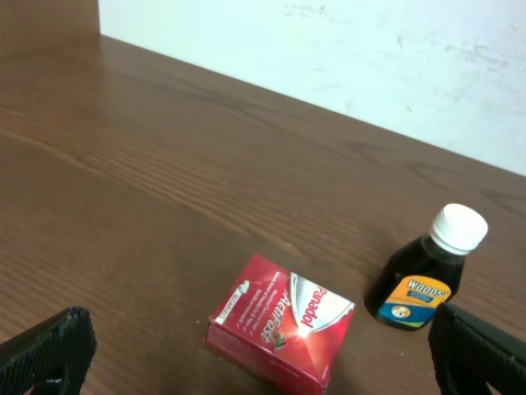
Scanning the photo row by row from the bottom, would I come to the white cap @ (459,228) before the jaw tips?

no

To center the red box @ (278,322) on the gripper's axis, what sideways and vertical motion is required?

1.8 centimeters right, 10.9 centimeters down

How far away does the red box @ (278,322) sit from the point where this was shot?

approx. 24.1 centimeters

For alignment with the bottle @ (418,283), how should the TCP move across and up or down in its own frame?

12.1 centimeters right, 9.8 centimeters down

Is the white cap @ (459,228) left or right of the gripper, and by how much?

13.5 centimeters right

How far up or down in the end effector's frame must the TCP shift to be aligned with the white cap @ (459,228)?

4.7 centimeters down

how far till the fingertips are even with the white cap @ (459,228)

approx. 12.8 centimeters

